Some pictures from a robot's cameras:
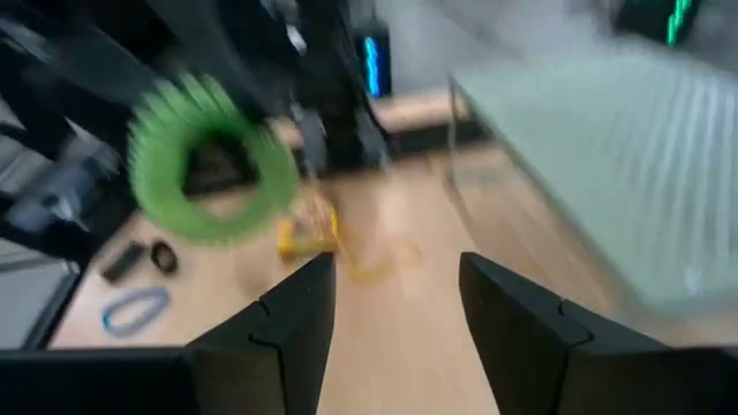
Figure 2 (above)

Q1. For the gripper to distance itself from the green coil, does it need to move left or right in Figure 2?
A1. right

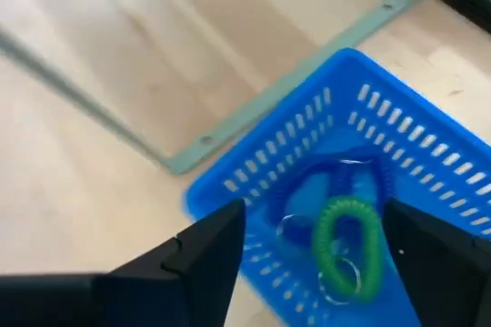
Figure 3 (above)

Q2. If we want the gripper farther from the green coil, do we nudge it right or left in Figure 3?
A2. left

